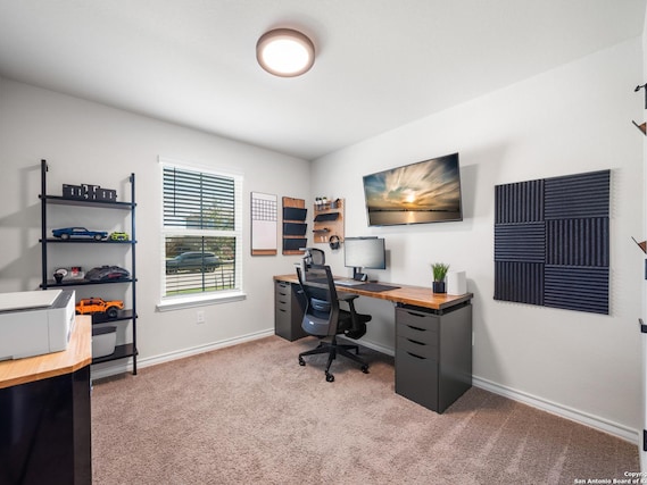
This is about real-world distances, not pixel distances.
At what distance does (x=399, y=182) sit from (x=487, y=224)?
0.92 metres

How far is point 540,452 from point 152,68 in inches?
142

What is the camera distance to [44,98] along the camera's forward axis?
221 cm

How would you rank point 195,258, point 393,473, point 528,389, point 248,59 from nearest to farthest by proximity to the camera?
point 393,473 < point 248,59 < point 528,389 < point 195,258

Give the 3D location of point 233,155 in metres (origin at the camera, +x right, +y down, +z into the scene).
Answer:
(-1.13, -1.09, 3.40)

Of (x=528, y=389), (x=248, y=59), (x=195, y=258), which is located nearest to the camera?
(x=248, y=59)

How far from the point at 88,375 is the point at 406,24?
96.1 inches

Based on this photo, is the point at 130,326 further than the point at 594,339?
Yes

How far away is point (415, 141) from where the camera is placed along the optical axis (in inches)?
117

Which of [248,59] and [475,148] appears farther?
[475,148]

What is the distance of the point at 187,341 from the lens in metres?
2.98

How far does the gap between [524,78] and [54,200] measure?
12.7ft

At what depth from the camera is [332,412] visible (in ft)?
6.78

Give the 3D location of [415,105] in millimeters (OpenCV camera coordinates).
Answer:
(855, -1293, 2657)

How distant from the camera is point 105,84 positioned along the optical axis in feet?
7.09

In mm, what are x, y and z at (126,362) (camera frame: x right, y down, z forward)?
(-1924, 1175, 2590)

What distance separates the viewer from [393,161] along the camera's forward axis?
125 inches

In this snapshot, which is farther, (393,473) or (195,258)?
(195,258)

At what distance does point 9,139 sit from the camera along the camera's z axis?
6.78ft

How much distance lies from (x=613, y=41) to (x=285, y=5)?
2095mm

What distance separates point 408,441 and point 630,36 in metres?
2.91

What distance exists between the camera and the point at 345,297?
9.23ft

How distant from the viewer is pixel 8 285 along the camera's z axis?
80.5 inches
